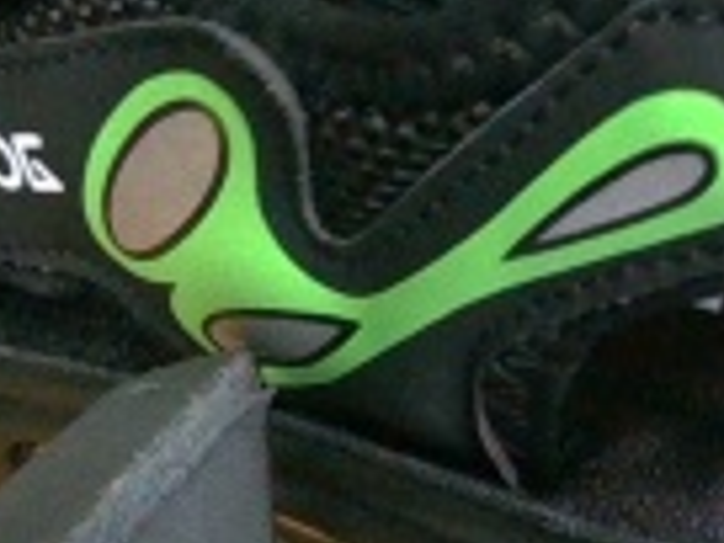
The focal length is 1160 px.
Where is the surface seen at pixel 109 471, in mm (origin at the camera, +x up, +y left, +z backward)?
(-13, 15, -76)

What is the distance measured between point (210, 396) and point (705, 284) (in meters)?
0.039

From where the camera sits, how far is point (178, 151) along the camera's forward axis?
0.106m

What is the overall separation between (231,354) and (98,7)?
0.105 ft

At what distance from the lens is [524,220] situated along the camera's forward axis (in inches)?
3.59

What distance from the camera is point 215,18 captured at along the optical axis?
0.331 feet

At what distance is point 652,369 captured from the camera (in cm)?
10.5

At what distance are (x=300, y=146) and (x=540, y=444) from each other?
0.033 m

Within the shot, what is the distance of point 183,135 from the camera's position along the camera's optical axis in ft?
0.345

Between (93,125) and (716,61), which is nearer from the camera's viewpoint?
(716,61)

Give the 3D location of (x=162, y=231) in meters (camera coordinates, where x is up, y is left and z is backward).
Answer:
(0.003, 0.017, -0.110)

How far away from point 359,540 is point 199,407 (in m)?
0.025

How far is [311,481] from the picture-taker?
0.103 metres

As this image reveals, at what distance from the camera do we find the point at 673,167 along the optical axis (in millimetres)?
84

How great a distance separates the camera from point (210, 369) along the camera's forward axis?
0.296ft

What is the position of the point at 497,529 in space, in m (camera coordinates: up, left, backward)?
(-0.023, -0.012, -0.100)

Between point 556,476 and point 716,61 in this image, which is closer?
point 716,61

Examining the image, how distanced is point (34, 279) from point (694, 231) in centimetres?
6.7

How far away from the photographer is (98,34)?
0.107m

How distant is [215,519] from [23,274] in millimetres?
46
